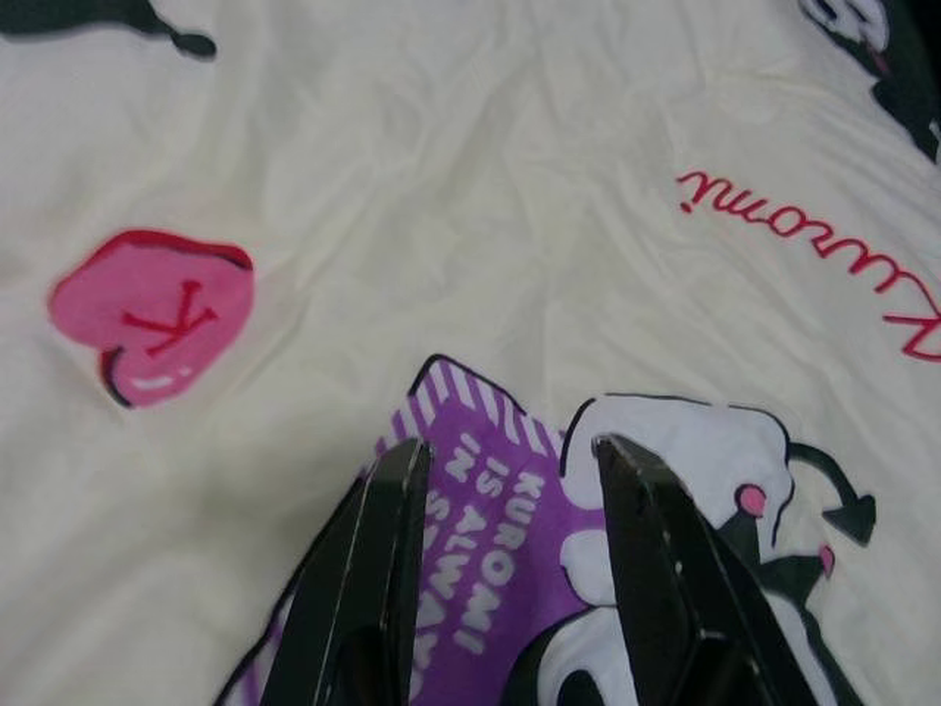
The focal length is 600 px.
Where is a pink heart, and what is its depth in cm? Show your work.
Pixel: (147, 312)
Opposite edges: (98, 357), (227, 246)
Span in pixels = sqrt((227 - 98)^2 + (357 - 246)^2) = 170 px
True span: about 5.2 cm
Depth = focal length * true span / span in pixels = 600 * 5.2 / 170 = 18.4 cm
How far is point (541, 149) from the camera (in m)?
0.261
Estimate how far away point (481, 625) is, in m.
0.148
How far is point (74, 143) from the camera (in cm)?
19.5
